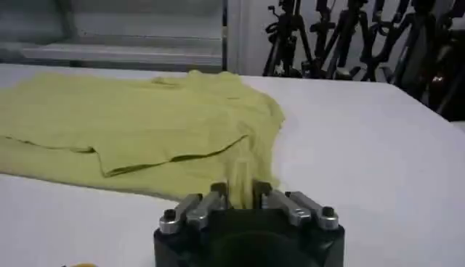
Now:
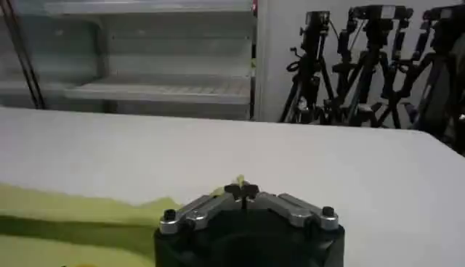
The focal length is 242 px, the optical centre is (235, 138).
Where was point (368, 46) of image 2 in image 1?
[348, 5]
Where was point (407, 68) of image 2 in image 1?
[387, 30]
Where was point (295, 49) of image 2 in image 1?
[273, 8]
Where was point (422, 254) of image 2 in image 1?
[361, 186]
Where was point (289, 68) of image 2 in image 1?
[268, 29]
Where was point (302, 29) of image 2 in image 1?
out of view
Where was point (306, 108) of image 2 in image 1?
[282, 71]
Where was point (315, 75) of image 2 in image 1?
[292, 34]
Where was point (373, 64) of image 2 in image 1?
[353, 24]
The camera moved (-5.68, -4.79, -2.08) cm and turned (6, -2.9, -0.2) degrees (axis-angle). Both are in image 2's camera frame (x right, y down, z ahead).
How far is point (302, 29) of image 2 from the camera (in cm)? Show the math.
In image 1: out of view, so can't triangulate
Depth by eye ≈ 105.6 cm
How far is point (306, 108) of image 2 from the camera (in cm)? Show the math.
In image 1: (282, 71)
Lens distortion: small
Without the rotation = (282, 71) rotated by (-6, 2.9, 0.2) degrees = (294, 97)
Parallax in x = 294 − 306 = -12 px
Pixels from centre = 294 − 235 = 59 px
Depth = (focal length × move right − pixels from centre × move ahead) / parallax = (242 × (-5.68) − 59 × (-2.08)) / (-12) = (-1374.56 − (-122.72)) / (-12) = -1251.84 / (-12) = 104.3 cm
